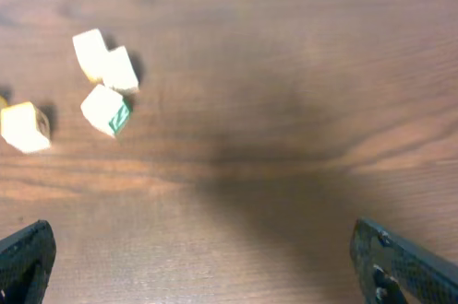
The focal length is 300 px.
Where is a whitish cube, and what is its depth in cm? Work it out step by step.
Position in the image: (90, 44)
Opposite edges: (85, 33), (100, 79)
Size in pixels = sqrt((100 - 85)**2 + (79 - 33)**2) = 48 px
Physical size ~ 5.1 cm
Depth = focal length * physical size / size in pixels = 300 * 5.1 / 48 = 31.9 cm
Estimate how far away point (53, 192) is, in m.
0.281
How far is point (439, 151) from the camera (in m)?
0.269
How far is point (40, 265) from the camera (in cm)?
8.7
